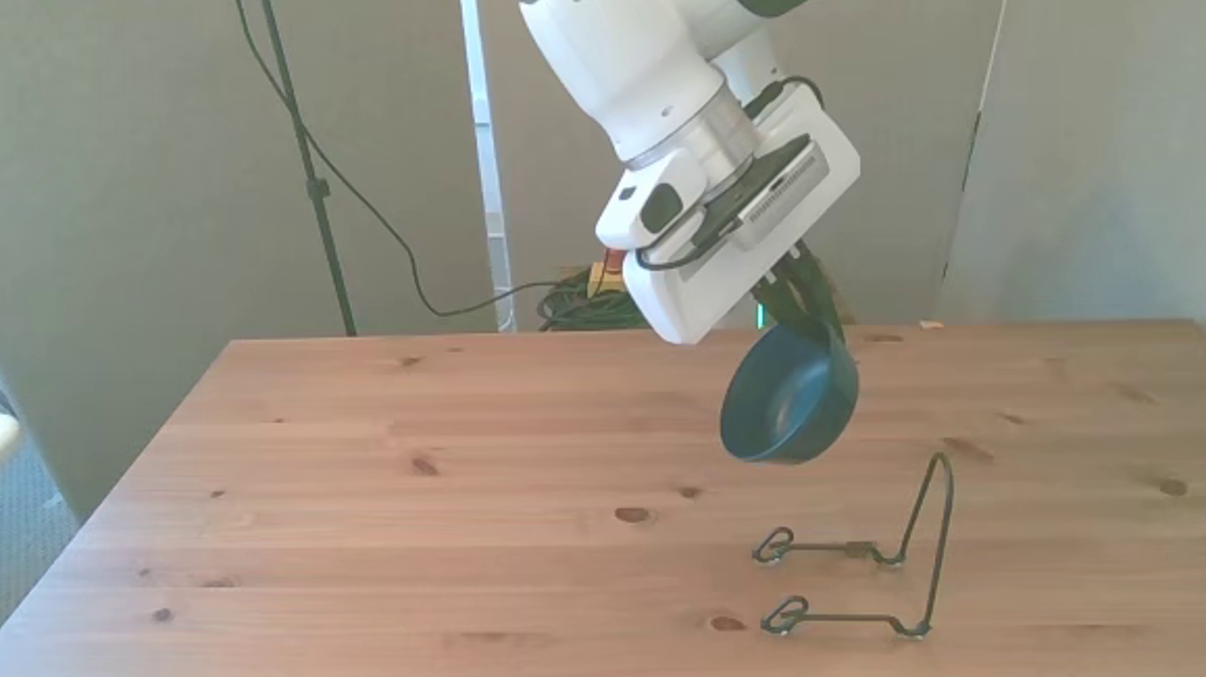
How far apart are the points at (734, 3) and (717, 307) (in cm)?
20.0
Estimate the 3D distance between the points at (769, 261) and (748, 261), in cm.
2.6
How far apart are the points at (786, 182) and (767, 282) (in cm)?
7.2
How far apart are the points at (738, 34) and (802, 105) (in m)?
0.067
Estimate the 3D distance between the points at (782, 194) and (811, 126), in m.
0.053
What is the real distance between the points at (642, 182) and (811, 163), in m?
0.132
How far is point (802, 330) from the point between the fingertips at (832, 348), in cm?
3.7
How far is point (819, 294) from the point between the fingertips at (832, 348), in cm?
4.9
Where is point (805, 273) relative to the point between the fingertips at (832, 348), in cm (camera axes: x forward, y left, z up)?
-3.1, 2.9, 5.4
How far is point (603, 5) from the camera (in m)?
0.497
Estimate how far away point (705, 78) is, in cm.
53.0
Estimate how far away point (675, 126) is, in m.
0.538
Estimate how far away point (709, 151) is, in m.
0.533
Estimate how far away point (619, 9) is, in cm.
49.9
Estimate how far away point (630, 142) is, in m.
0.542
